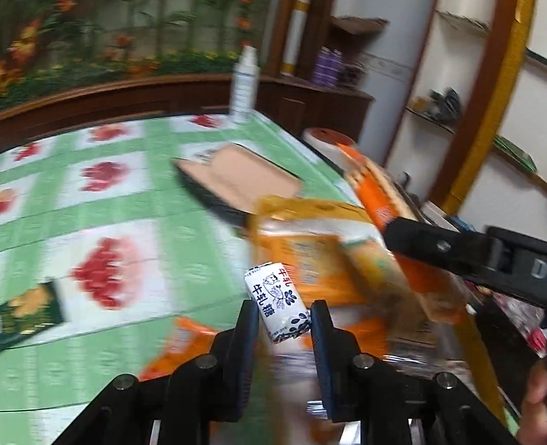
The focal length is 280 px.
Of the spot at (x=365, y=308) and the spot at (x=275, y=34), the more distant from the viewpoint is the spot at (x=275, y=34).
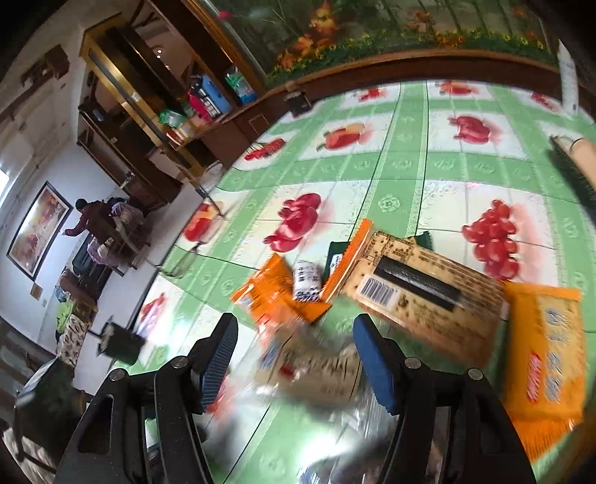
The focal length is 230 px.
Of the spot at (x=359, y=194) and the spot at (x=276, y=75), the more distant from the viewpoint is the spot at (x=276, y=75).
